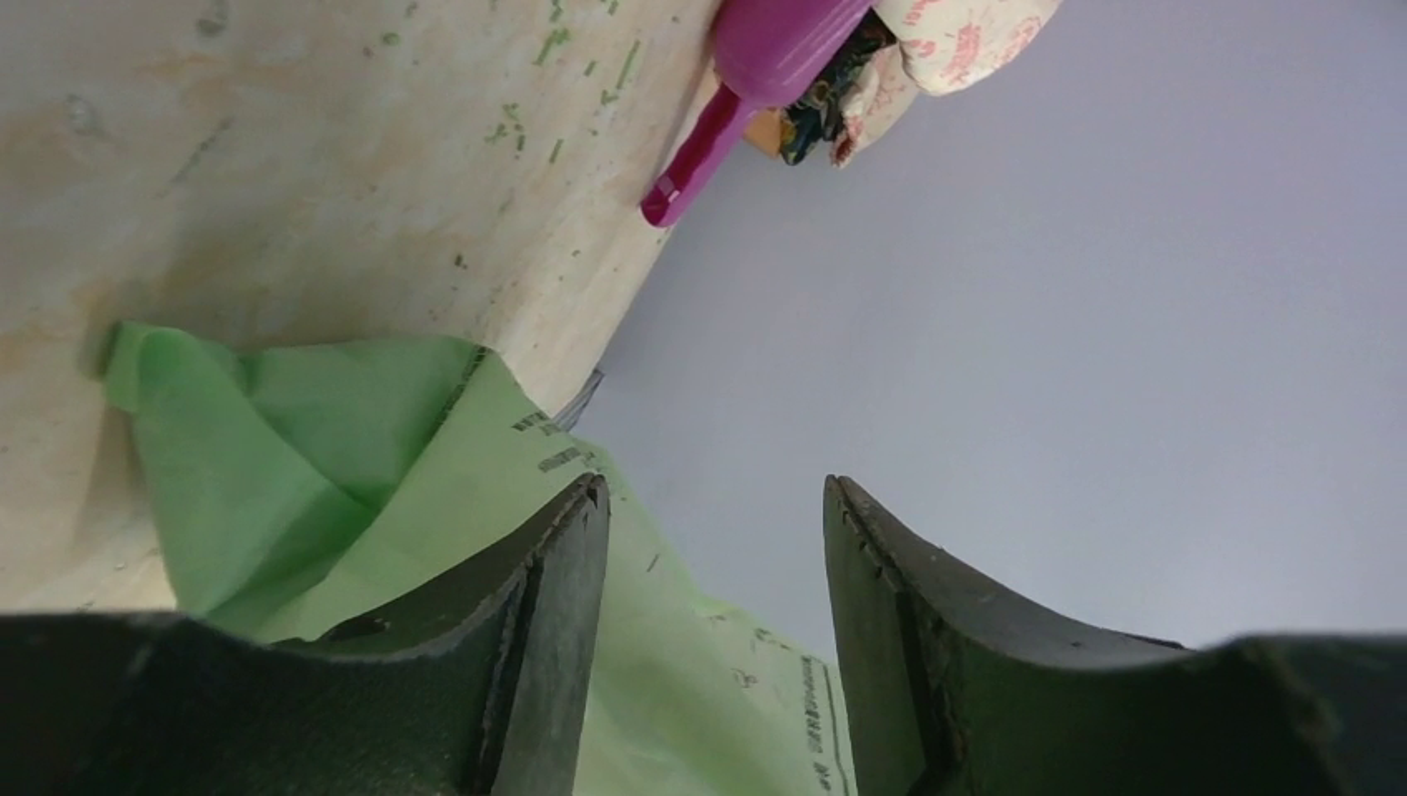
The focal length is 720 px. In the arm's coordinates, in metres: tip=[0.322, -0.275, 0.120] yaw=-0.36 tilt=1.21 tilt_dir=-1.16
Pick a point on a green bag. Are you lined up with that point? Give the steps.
Green bag: pixel (349, 460)
Spot straight below the gripper: (260, 240)
Offset right in the image ~ -0.034 m (measured in the arm's xy plane; from this camera angle, the point appears right of the landing spot)
Offset up in the image ~ -0.010 m
Image right, in the arm's axes = (cos(yaw), sin(yaw)) = (cos(-0.36), sin(-0.36)) = (0.936, -0.352)
Image up, in the arm's axes = (-sin(yaw), cos(yaw)) = (0.352, 0.936)
Move = offset right * image right + offset up * image up = -0.034 * (0.936, -0.352) + (-0.010) * (0.352, 0.936) = (-0.035, 0.003) m
New position = tip + move = (0.322, -0.275) + (-0.035, 0.003) = (0.287, -0.272) m
Length of the move = sqrt((-0.035)**2 + 0.003**2) = 0.035 m
Lined up (within 0.02 m)? 0.035 >= 0.02, so no
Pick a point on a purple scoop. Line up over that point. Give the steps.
Purple scoop: pixel (778, 37)
Spot straight below the gripper: (260, 240)
Offset right in the image ~ 0.188 m
Offset up in the image ~ -0.220 m (measured in the arm's xy plane; from this camera angle, the point appears above the landing spot)
Image right, in the arm's axes = (cos(yaw), sin(yaw)) = (cos(-0.36), sin(-0.36)) = (0.936, -0.352)
Image up, in the arm's axes = (-sin(yaw), cos(yaw)) = (0.352, 0.936)
Move = offset right * image right + offset up * image up = 0.188 * (0.936, -0.352) + (-0.220) * (0.352, 0.936) = (0.099, -0.272) m
New position = tip + move = (0.322, -0.275) + (0.099, -0.272) = (0.421, -0.547) m
Length of the move = sqrt(0.099**2 + (-0.272)**2) = 0.289 m
Lined up before moving (within 0.02 m)? 0.289 >= 0.02, so no
